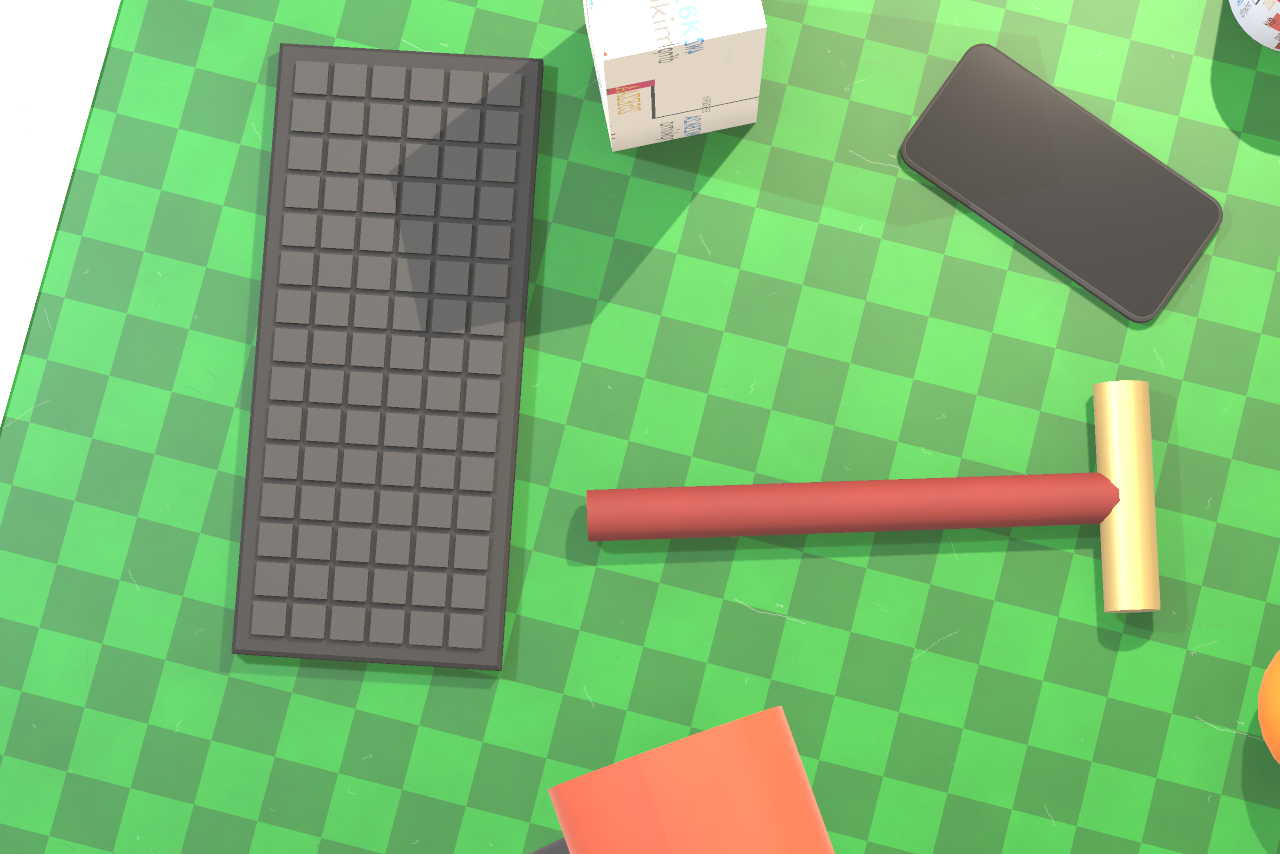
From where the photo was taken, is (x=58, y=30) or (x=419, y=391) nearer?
(x=419, y=391)

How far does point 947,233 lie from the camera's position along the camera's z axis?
1529 mm

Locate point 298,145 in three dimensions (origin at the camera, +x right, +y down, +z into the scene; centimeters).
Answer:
(-16.7, -13.8, 152.1)

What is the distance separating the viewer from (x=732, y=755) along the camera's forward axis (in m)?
0.863

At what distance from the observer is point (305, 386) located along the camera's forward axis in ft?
4.954

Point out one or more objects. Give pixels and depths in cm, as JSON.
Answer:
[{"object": "keyboard", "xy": [389, 358], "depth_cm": 151.1}]

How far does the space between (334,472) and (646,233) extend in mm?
193

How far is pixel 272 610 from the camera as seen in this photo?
4.902 ft

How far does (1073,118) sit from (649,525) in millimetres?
290

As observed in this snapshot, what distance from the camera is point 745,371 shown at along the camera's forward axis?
152.2cm

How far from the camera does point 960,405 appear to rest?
4.983 feet

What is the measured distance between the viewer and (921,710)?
1.501 m

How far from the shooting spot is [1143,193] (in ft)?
4.994

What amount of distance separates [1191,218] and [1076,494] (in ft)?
0.496

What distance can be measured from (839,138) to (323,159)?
0.254 metres

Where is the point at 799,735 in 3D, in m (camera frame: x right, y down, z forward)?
(0.077, 0.149, 1.501)

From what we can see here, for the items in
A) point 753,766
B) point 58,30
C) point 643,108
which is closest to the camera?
point 753,766
